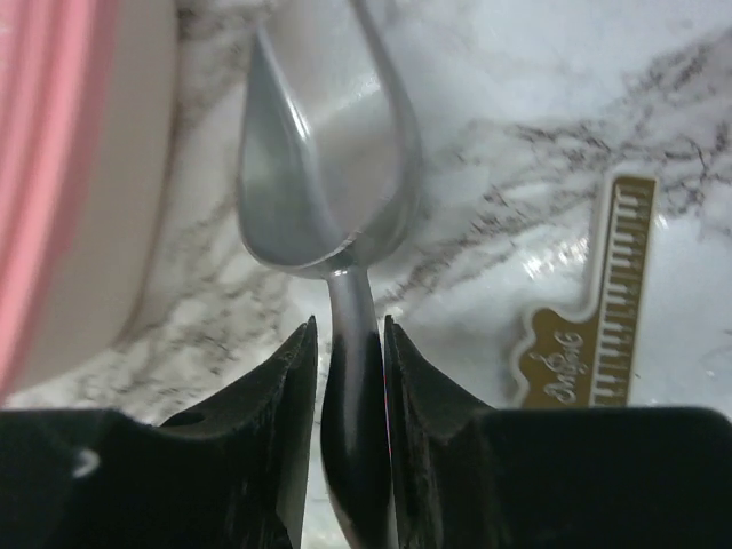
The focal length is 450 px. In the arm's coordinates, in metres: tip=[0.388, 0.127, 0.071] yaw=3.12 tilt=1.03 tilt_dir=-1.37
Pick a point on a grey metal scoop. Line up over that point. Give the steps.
Grey metal scoop: at (344, 157)
Spot straight below the gripper: (350, 336)
Offset right in the image ≈ -0.012 m
Offset up in the image ≈ 0.072 m
Image right, in the arm's axes = (cos(yaw), sin(yaw)) = (cos(3.12), sin(3.12)) = (-1.000, 0.022)
Image up, in the arm's axes = (-sin(yaw), cos(yaw)) = (-0.022, -1.000)
Move = offset right × image right + offset up × image up = -0.012 × (-1.000, 0.022) + 0.072 × (-0.022, -1.000) = (0.010, -0.072) m
Target = tip + move = (0.388, 0.127) + (0.010, -0.072) = (0.398, 0.055) m
Length of the move = √(0.010² + (-0.072)²) = 0.073 m
Already lined up (within 0.02 m)? 0.073 ≥ 0.02, so no
